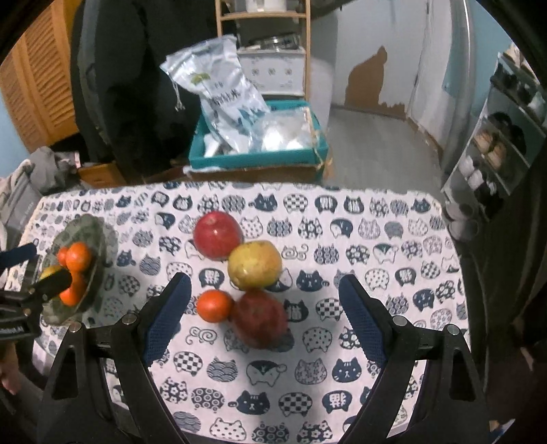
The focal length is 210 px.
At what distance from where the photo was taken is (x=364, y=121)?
1.29 meters

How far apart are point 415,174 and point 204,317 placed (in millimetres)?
1243

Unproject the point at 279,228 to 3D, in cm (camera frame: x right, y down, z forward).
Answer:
(2.5, 1.2, 34.2)

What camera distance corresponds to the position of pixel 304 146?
49.9 cm

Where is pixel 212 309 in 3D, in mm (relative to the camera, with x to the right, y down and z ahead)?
(-65, 110, 240)

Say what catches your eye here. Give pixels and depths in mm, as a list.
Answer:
- green bowl (97, 239): 346 mm
- dark red apple (261, 316): 217 mm
- small orange (214, 305): 241 mm
- bright red apple (217, 235): 277 mm
- tabletop (373, 373): 199 mm
- yellow apple (255, 269): 245 mm

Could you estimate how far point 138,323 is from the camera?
0.07 m

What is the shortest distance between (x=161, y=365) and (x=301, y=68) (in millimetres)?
814

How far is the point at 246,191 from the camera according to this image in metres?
0.36

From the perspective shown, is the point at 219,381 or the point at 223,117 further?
the point at 223,117

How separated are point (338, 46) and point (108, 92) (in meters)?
1.39

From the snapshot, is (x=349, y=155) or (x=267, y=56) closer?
(x=267, y=56)

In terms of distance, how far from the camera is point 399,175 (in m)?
0.95

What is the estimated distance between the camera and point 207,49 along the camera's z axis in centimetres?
40.5

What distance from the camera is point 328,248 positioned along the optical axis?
0.32m

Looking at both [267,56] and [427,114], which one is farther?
[427,114]

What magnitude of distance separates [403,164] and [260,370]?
1.24m

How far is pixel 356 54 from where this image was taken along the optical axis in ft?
3.34
